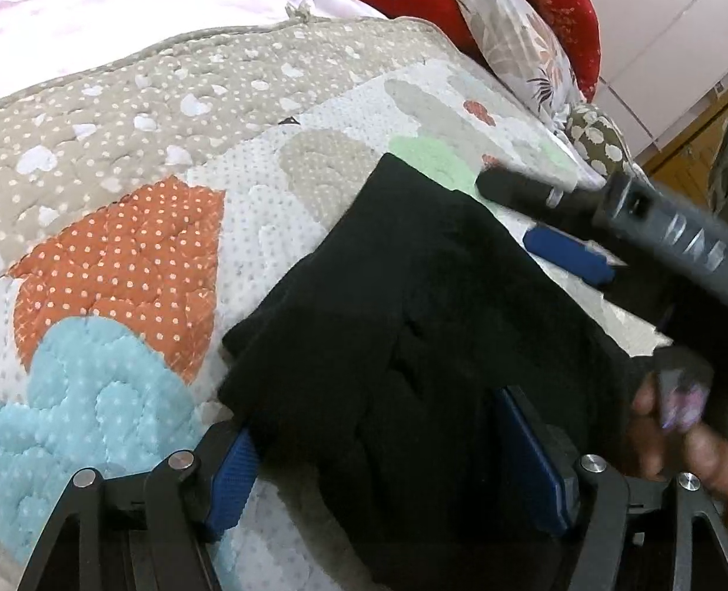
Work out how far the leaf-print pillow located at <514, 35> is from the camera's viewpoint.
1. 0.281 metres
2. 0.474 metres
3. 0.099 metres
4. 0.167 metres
2
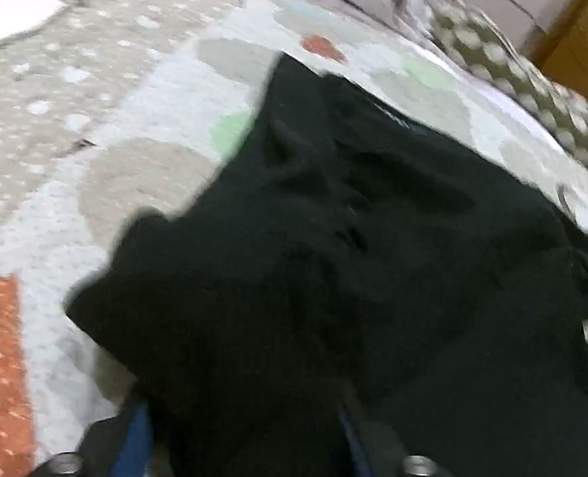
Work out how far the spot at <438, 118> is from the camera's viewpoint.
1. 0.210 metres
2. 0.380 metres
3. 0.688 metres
2
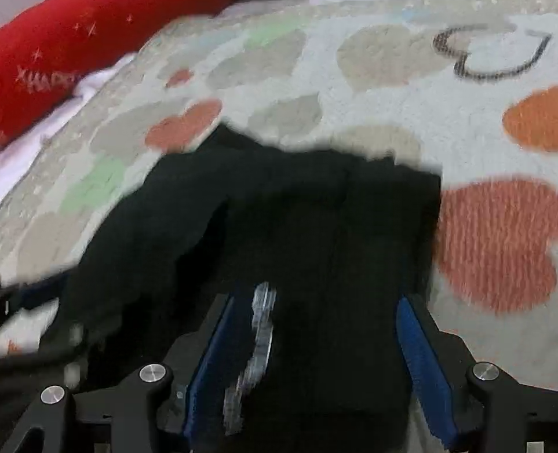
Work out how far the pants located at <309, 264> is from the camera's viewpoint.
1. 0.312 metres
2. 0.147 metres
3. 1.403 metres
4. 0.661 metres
2
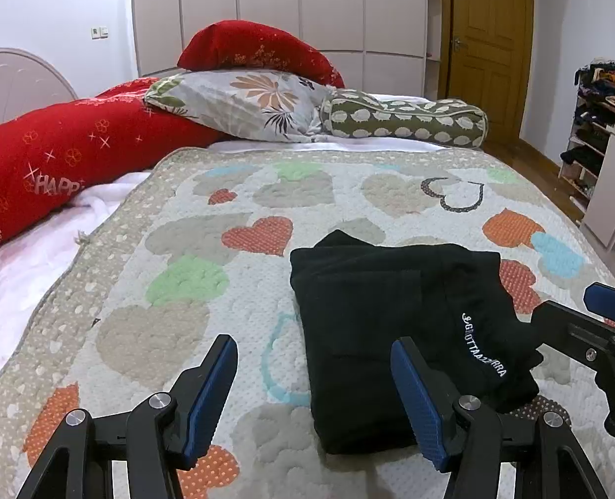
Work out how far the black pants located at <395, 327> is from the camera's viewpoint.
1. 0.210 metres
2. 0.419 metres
1
